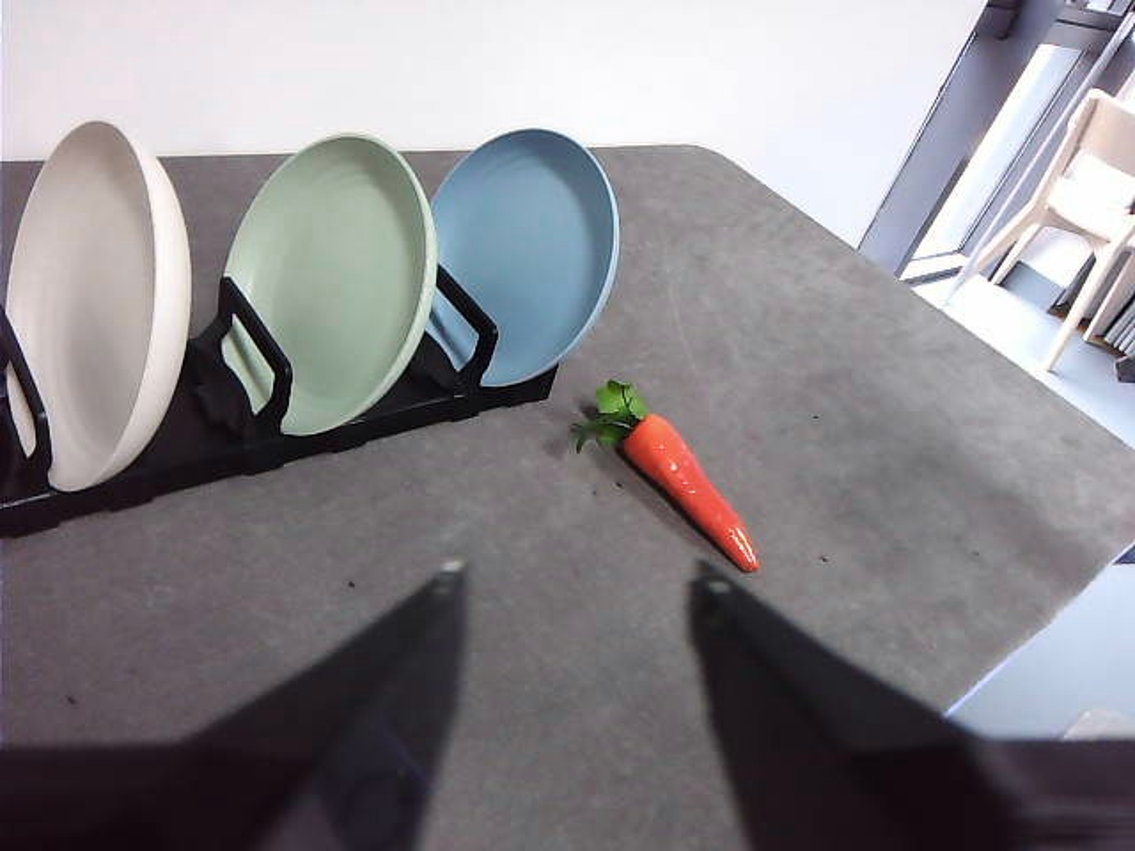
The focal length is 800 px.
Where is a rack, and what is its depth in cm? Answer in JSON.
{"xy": [210, 438], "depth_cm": 52.3}
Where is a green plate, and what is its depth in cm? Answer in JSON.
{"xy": [332, 257], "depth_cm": 55.2}
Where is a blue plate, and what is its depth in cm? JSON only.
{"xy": [525, 213], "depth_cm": 63.9}
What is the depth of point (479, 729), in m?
0.432
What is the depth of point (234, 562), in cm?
46.9
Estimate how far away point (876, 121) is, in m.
1.554
